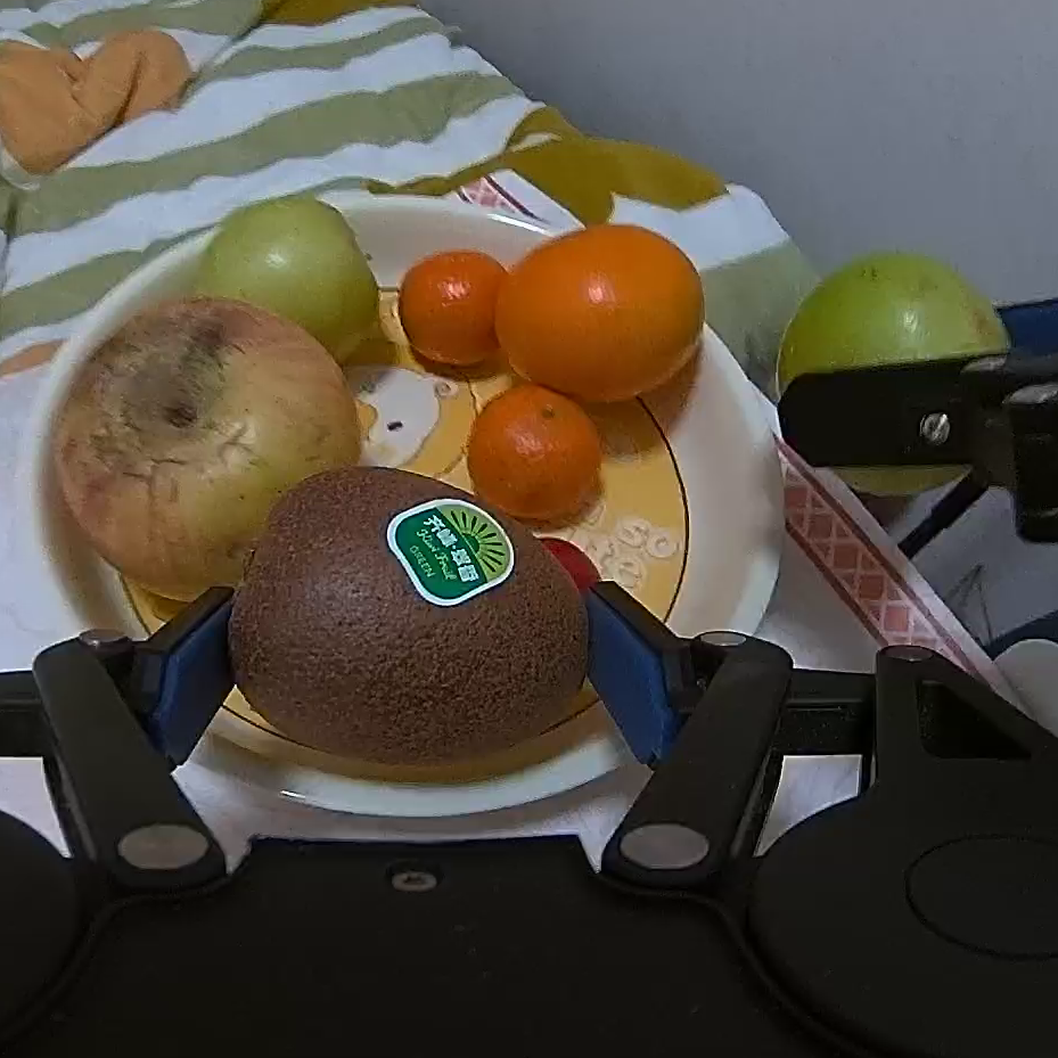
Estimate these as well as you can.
Question: When the cream plate seen at (689, 451) is moved to the kiwi, is the motion up or down in the image? Format: JSON
Answer: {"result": "down"}

Question: in this photo, which way does the kiwi have to slide to end up at the cream plate seen at (689, 451): right or left? Format: JSON
Answer: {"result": "right"}

Question: Is the kiwi supposed to come closer to the camera or go farther from the camera to get to the cream plate seen at (689, 451)? Format: JSON
Answer: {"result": "farther"}

Question: From this view, does the kiwi appear narrower than 1 inch? Format: JSON
Answer: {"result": false}

